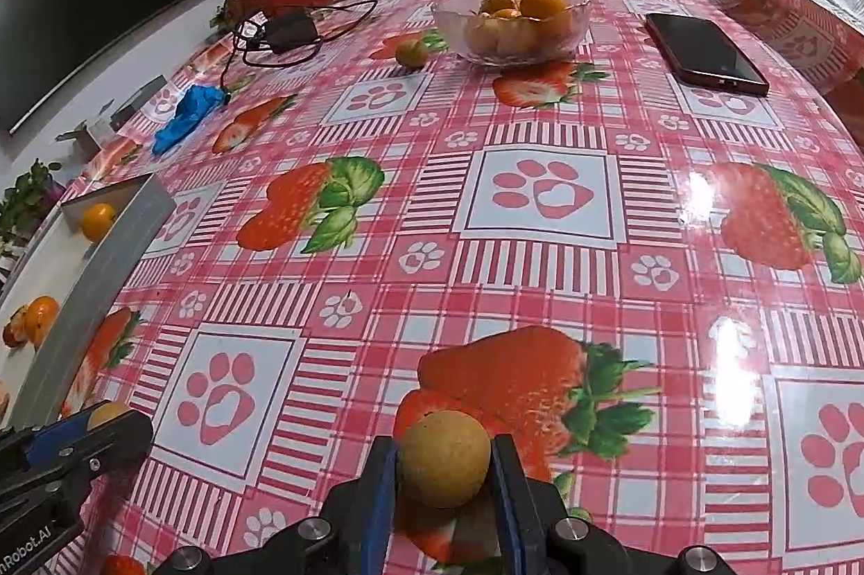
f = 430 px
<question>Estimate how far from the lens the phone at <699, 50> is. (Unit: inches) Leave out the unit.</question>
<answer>9.4</answer>
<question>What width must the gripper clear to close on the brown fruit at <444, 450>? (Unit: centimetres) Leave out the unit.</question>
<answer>2.4</answer>
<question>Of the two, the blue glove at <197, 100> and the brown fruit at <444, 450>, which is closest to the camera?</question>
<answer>brown fruit</answer>
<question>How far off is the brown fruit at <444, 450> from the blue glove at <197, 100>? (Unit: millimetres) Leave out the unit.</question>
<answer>469</answer>
